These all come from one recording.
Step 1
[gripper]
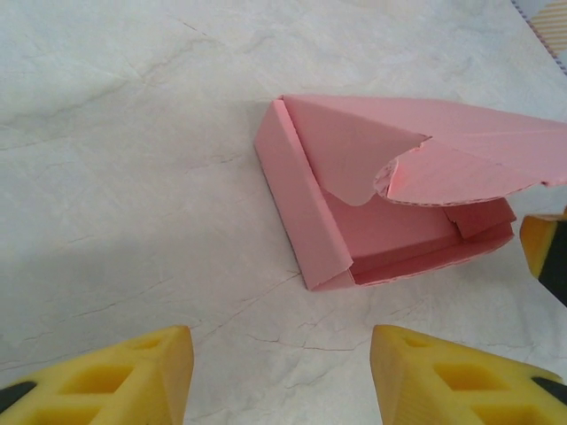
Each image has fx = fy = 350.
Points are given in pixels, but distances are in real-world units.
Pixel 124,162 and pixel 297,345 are 0.13 metres apart.
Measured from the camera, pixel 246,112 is 0.24 metres away.
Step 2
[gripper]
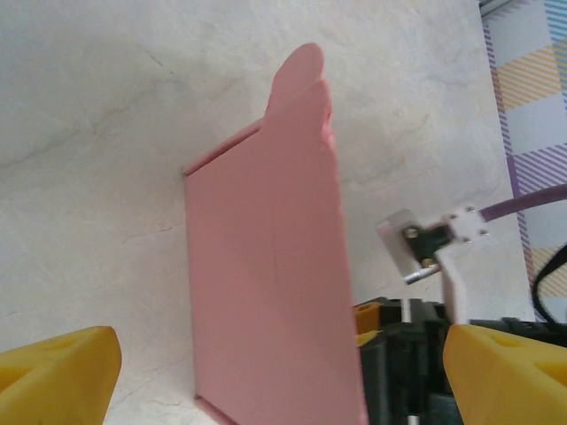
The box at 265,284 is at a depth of 0.16 metres.
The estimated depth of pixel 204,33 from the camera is 0.26 metres.
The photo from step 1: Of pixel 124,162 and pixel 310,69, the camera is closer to pixel 124,162.
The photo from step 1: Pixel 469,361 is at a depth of 0.07 metres.
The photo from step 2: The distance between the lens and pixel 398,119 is 0.40 metres.
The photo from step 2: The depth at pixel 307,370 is 0.13 metres.
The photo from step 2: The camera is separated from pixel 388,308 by 0.24 metres.
